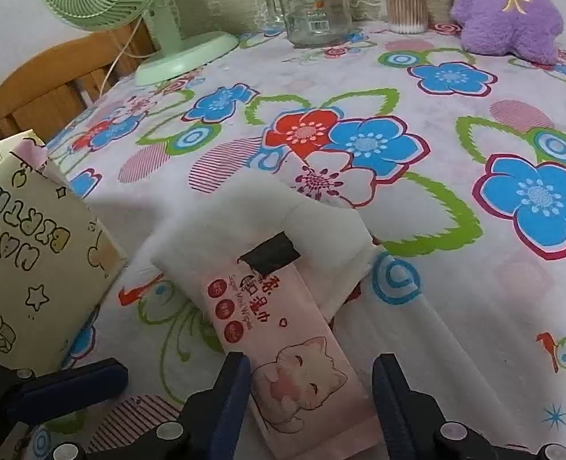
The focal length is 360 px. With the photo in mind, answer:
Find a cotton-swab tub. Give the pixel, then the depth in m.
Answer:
[407, 7], 0.372 m

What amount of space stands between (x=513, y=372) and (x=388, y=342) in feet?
0.167

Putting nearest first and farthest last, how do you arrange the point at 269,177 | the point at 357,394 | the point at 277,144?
the point at 357,394
the point at 269,177
the point at 277,144

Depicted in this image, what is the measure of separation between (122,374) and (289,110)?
228 mm

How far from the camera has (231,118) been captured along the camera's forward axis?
0.296 metres

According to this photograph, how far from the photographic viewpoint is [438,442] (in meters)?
0.064

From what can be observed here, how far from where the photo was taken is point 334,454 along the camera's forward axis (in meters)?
0.100

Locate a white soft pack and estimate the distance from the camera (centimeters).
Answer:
(245, 224), 15.4 centimeters

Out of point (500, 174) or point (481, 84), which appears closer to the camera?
point (500, 174)

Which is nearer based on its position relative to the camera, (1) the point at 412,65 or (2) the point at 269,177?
(2) the point at 269,177

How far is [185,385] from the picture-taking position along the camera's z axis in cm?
13.4

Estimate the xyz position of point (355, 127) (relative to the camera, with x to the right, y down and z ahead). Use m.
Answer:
(0.049, -0.073, 0.240)

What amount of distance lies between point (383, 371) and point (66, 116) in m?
1.012

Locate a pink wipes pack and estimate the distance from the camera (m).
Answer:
(279, 317), 0.125 m

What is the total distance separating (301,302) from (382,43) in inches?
14.33

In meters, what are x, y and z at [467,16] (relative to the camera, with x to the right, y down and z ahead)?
(0.197, -0.248, 0.309)

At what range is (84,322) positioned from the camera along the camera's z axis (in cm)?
16.9

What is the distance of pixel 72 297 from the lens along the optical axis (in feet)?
0.523

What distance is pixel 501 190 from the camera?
0.554 feet

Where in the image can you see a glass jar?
(314, 4)

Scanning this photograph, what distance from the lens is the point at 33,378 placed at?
10.8cm
